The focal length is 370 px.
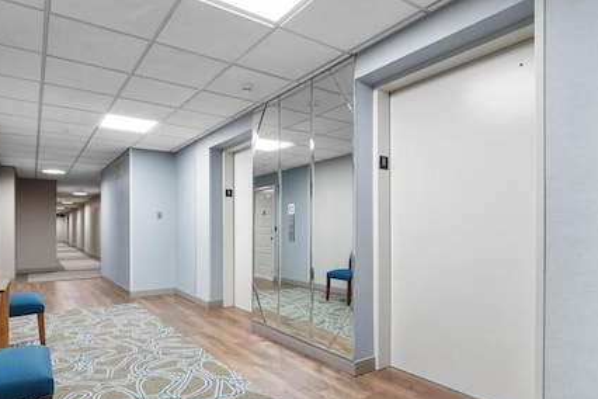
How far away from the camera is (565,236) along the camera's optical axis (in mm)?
1970

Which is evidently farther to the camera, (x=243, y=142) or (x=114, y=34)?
(x=243, y=142)

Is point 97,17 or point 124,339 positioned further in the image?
point 124,339

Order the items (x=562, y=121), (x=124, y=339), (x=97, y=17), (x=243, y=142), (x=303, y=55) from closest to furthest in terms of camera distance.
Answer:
(x=562, y=121)
(x=97, y=17)
(x=303, y=55)
(x=124, y=339)
(x=243, y=142)

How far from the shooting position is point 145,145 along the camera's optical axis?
610cm

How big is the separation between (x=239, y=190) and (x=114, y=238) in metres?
3.68

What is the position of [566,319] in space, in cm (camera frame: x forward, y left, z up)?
(193, -133, -61)

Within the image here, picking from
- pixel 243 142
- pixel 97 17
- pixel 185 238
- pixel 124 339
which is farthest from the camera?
pixel 185 238

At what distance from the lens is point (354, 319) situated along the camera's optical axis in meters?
3.02

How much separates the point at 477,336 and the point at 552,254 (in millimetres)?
927

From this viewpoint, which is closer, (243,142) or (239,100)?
(239,100)

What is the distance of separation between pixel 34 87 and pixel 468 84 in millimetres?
3921

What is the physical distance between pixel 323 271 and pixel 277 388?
1.22 m

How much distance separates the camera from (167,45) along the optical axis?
2.83 meters

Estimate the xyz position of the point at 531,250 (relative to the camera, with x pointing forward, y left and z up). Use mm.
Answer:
(2413, -1439, -332)

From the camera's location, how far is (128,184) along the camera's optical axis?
627 cm

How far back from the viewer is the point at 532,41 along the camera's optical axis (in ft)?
8.18

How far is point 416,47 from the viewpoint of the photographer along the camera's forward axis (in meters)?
2.71

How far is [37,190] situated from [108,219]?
3.97m

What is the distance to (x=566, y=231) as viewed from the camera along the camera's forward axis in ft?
6.45

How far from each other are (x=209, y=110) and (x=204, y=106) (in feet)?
0.54

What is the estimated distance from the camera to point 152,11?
2389mm

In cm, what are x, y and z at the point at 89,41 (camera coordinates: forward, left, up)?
(269, 158, 117)
